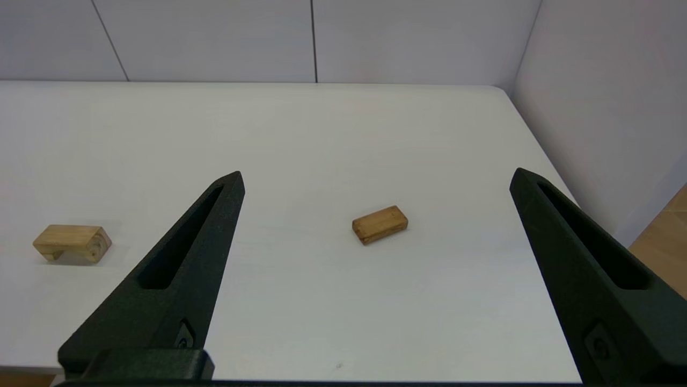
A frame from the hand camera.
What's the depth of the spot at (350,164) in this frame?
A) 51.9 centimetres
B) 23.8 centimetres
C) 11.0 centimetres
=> A) 51.9 centimetres
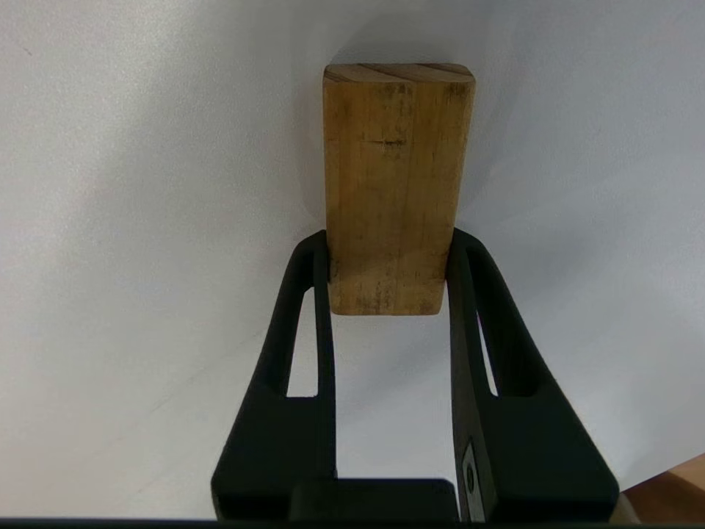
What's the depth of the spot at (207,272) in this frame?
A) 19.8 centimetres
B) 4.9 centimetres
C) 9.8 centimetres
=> A) 19.8 centimetres
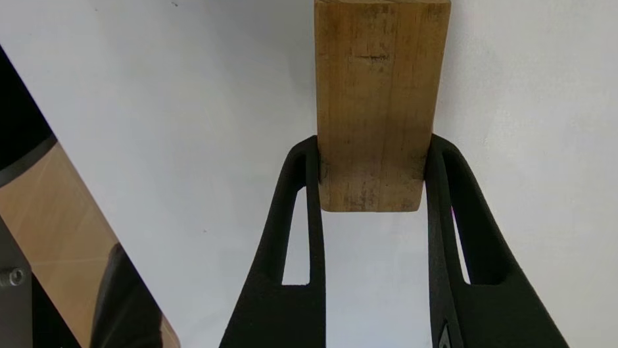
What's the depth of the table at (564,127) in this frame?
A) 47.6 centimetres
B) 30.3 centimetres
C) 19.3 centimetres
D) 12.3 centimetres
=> C) 19.3 centimetres
